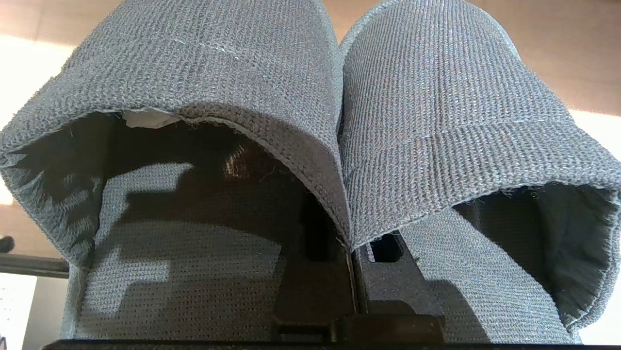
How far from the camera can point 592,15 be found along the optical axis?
2.181 feet

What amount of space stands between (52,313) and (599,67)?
1.01 meters

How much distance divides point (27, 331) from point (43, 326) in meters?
0.02

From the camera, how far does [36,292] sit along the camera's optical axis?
0.32 metres

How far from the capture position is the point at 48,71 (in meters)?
0.60

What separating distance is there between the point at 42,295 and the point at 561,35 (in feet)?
3.20

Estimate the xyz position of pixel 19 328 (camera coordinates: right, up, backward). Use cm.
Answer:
(-30.0, -15.8, -31.8)

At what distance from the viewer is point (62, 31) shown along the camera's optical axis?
1.992ft

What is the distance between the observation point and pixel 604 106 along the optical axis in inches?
25.42

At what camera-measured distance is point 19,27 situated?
0.60m

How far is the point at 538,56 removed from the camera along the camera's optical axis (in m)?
0.65

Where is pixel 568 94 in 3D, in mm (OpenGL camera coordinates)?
(537, 167, -645)

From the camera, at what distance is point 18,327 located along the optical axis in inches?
12.51

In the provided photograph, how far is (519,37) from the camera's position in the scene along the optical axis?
653mm

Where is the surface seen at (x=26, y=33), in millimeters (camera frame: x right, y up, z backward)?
(-554, 273, -603)
